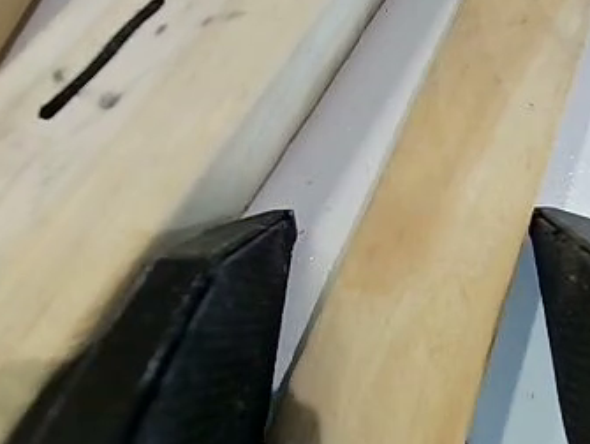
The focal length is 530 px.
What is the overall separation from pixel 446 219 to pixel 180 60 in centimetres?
5.5

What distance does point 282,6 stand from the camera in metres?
0.103

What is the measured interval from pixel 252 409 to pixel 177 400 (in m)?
0.022

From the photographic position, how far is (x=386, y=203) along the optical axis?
0.095 meters

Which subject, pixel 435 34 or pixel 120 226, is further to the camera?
pixel 435 34

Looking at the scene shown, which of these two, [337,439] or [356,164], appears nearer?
[337,439]

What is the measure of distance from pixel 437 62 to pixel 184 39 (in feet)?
0.159

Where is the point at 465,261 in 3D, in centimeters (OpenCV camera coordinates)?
(2.9, 0.7, 8.8)

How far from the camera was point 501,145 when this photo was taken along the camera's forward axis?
96mm

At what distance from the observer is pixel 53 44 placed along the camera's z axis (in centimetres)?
10.5

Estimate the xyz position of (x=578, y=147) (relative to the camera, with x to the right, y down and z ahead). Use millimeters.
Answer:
(64, -17, 111)

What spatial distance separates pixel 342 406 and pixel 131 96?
63mm

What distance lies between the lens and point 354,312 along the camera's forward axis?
88 mm

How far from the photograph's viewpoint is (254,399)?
0.083m

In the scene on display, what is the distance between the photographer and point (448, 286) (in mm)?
87

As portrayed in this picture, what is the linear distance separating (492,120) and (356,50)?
0.044m

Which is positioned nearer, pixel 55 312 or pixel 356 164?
pixel 55 312

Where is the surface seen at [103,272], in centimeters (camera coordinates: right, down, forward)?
(-2.7, 0.7, 8.6)

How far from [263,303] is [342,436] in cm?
2.3

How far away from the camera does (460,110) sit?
0.100m

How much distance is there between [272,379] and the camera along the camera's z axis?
0.300 feet
